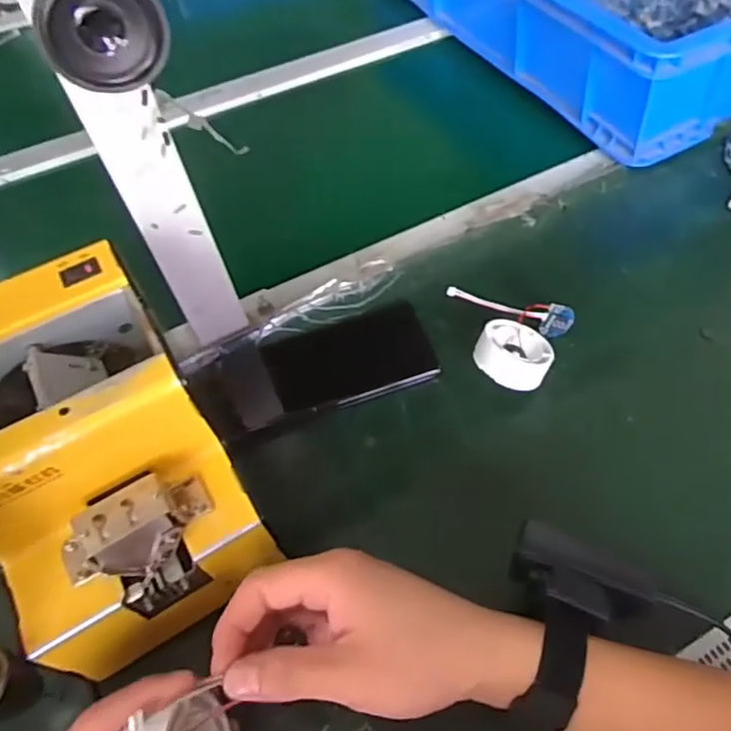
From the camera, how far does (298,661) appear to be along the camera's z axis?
28.3cm

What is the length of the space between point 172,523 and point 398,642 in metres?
0.134

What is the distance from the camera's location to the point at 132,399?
317mm

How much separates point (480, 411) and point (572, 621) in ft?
0.603

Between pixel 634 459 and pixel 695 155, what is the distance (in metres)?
0.340

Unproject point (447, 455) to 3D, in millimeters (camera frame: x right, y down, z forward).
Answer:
(64, 65, 449)

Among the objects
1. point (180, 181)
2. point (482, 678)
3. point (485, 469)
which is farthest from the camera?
point (485, 469)

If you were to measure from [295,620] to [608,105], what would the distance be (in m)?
0.530

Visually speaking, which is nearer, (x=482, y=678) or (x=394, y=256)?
(x=482, y=678)

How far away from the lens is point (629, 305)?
47.9 cm

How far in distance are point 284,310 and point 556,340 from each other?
222mm

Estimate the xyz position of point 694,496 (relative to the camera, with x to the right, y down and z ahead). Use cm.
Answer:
(23.1, 9.1, 40.5)

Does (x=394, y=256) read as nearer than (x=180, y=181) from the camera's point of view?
No

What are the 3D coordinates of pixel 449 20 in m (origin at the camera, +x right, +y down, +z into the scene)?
(0.111, -0.436, 0.761)

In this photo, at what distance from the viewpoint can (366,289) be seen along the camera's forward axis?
520mm

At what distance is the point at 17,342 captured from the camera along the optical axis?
35.8 centimetres

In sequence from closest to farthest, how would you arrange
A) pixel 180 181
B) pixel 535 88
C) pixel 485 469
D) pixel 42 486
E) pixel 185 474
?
pixel 42 486 < pixel 185 474 < pixel 180 181 < pixel 485 469 < pixel 535 88

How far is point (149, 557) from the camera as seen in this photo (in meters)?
0.336

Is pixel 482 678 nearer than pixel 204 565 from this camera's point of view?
Yes

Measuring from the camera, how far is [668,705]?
0.273m

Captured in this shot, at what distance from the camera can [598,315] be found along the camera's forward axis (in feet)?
1.570

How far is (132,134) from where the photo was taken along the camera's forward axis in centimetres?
36.2

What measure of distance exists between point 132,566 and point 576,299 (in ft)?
1.204
